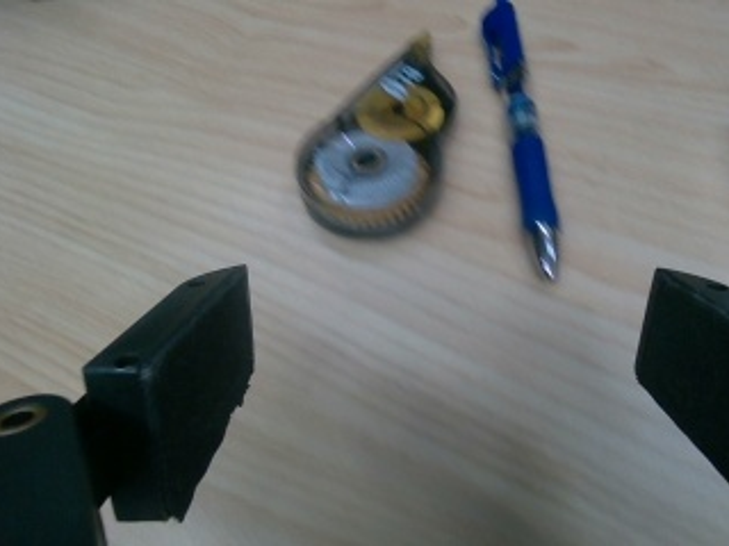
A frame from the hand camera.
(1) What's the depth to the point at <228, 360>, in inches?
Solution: Roughly 3.4 in from the viewpoint.
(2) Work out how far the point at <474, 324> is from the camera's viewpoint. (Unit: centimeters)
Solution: Roughly 14.3 cm.
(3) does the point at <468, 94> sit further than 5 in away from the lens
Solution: yes
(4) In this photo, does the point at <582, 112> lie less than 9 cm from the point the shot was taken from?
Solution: no
